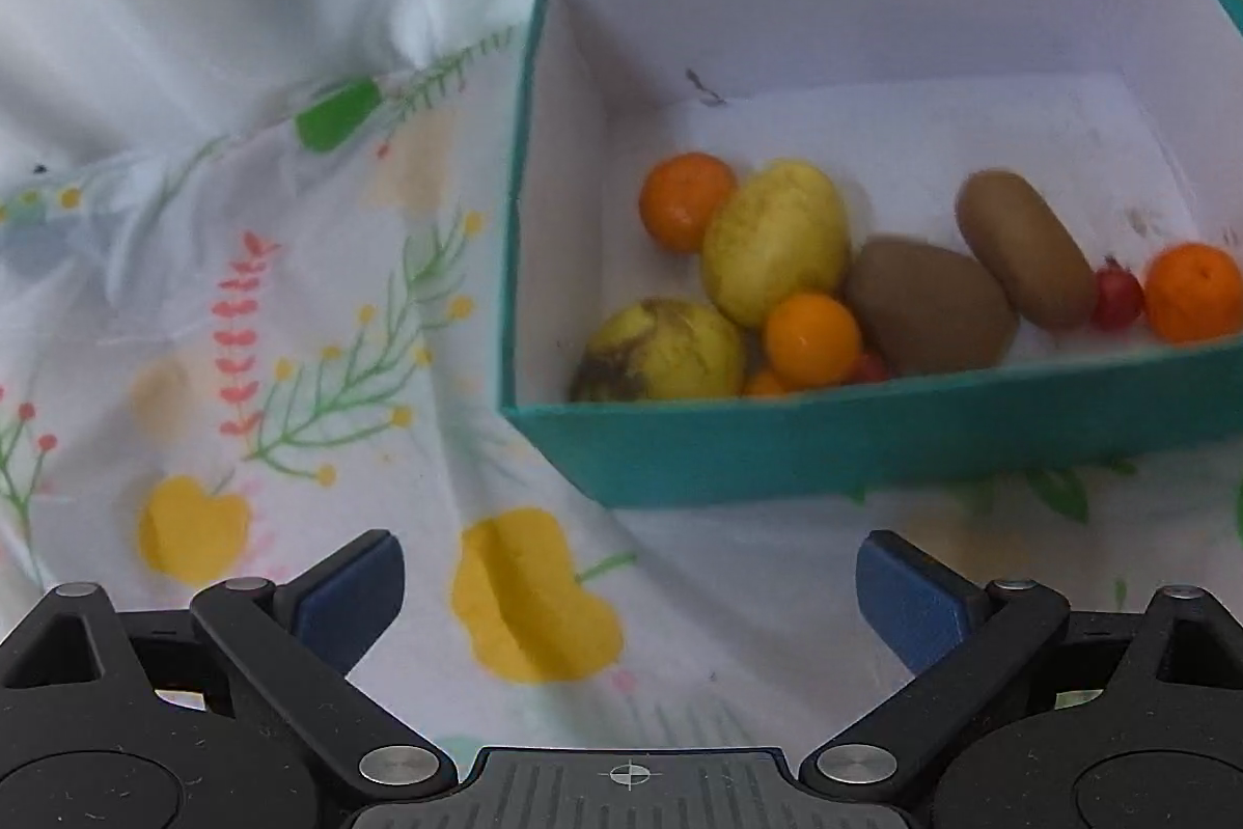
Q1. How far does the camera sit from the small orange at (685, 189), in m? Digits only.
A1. 0.318

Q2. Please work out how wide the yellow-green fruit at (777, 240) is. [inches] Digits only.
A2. 2.4

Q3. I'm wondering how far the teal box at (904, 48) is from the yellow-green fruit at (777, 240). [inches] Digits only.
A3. 5.9

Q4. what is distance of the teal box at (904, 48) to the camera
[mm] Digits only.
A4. 338

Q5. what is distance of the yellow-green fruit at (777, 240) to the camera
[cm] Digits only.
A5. 27.3

